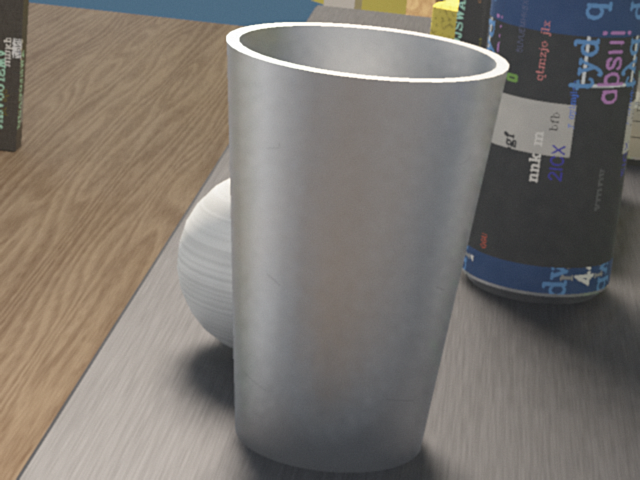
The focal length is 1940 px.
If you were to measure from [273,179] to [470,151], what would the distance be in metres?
0.050

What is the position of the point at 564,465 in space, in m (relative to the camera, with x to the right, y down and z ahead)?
(0.067, 0.062, 0.530)

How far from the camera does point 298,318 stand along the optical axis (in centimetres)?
49.6

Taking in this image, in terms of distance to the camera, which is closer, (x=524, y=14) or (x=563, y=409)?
(x=563, y=409)

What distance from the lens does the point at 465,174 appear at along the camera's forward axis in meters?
0.492

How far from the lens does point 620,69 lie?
2.125 ft

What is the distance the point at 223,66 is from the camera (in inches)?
190.44

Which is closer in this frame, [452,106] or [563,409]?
[452,106]

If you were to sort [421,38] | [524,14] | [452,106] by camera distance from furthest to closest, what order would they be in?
1. [524,14]
2. [421,38]
3. [452,106]

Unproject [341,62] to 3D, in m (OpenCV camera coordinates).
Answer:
(0.006, -0.049, 0.538)

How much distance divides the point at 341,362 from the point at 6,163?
3297 mm

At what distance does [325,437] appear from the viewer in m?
0.506

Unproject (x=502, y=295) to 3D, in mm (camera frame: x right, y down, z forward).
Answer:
(63, 19, 671)

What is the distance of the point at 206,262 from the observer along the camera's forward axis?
56.6 centimetres

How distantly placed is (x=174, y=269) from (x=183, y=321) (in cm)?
5.4

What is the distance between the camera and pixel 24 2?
373.9 cm

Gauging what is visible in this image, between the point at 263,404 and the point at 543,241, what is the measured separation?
0.179m

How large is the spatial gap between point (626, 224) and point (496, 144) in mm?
141

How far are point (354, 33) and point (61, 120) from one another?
3.629m

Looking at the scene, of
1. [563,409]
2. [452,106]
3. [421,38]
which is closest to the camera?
[452,106]

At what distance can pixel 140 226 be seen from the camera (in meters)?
3.406

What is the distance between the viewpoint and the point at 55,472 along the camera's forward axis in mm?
493
